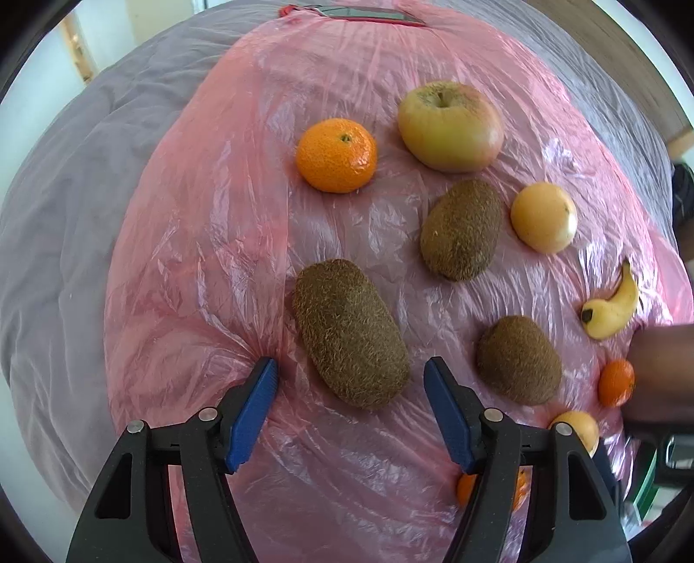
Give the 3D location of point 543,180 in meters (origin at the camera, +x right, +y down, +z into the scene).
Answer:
(0.154, -0.088, 0.153)

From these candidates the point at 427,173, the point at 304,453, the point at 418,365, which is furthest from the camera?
the point at 427,173

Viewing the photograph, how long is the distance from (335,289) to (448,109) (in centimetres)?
12.2

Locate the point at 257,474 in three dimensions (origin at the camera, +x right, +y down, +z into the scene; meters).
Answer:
(-0.037, 0.076, 0.087)

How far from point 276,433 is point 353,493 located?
43 millimetres

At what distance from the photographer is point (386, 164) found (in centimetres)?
14.6

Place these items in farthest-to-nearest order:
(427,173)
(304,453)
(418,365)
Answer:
(427,173) → (418,365) → (304,453)

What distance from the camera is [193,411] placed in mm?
90

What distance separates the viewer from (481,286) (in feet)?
0.443

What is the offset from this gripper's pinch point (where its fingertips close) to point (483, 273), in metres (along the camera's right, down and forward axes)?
(0.077, -0.045, 0.007)

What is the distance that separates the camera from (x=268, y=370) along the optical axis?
0.310ft

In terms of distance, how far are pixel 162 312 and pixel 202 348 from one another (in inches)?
1.00

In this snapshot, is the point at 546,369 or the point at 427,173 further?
the point at 427,173

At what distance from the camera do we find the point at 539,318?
0.138 meters

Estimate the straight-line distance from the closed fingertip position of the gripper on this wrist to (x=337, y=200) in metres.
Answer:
0.082

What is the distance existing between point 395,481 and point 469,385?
60mm

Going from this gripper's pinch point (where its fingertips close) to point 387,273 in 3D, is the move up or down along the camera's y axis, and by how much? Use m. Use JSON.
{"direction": "up", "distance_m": 0.043}

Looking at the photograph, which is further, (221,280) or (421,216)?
(421,216)

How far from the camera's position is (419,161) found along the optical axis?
151mm

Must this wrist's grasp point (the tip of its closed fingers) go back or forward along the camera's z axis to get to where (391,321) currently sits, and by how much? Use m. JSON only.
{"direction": "back", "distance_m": 0.023}

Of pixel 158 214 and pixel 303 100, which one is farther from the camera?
pixel 303 100

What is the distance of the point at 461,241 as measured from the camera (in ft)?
0.381

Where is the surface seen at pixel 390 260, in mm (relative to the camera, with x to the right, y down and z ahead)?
(20, -15, 126)

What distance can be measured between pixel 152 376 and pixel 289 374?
0.206ft

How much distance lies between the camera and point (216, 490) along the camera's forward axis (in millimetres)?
44

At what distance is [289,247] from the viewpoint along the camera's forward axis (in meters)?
0.113

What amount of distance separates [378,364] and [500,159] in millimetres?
174
